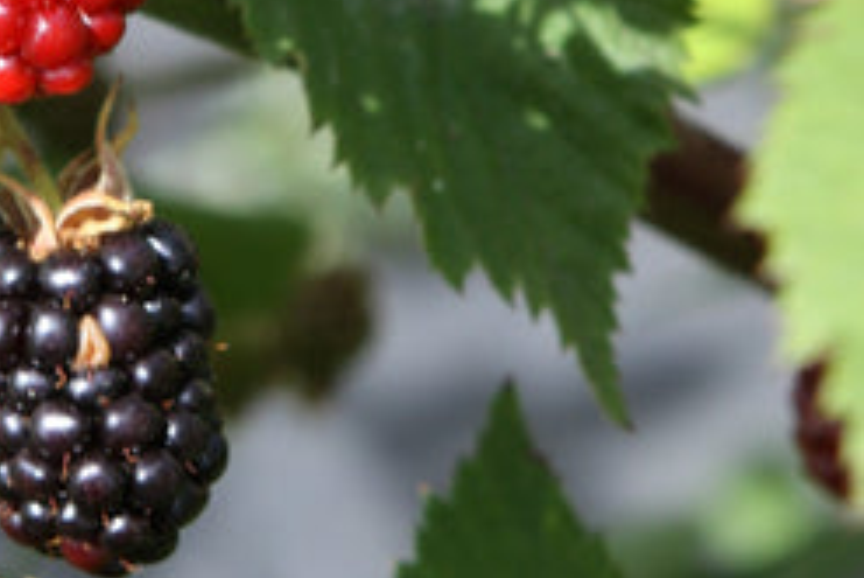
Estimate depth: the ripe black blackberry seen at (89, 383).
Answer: 23.5 centimeters
